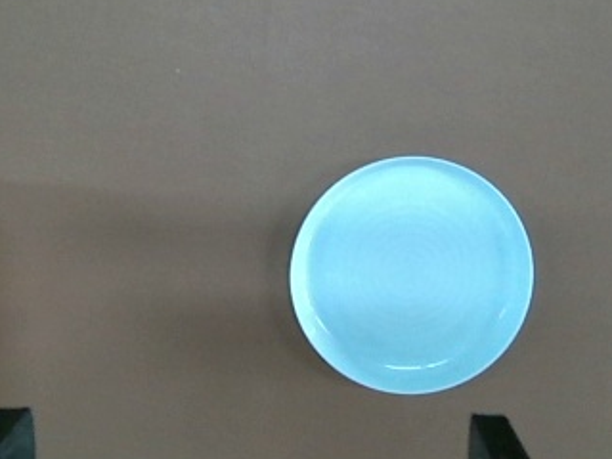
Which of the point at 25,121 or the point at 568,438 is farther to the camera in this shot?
the point at 568,438

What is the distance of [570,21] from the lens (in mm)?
554

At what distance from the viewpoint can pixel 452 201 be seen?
0.572 meters

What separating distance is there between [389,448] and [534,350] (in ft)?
0.460

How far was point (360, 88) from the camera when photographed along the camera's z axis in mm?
564

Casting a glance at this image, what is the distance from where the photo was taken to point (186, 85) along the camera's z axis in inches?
22.19

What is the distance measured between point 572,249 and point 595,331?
0.069 meters

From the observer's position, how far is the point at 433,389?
1.921ft

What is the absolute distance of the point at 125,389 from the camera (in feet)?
1.983

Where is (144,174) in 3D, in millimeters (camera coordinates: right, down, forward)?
(-126, -43, 575)

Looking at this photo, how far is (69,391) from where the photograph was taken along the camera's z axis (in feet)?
1.984

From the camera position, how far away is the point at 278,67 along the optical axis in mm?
561

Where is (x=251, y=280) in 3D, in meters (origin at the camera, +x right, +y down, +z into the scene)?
(-0.043, 0.039, 0.589)

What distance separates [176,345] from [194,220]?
0.101 meters

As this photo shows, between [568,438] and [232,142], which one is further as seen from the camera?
[568,438]

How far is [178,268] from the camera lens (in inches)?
23.15

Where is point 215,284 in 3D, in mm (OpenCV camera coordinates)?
(-72, 42, 590)

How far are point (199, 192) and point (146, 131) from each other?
63 mm

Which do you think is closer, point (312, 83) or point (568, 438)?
point (312, 83)

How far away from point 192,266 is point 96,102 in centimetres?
14.8

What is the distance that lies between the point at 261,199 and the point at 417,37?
174mm
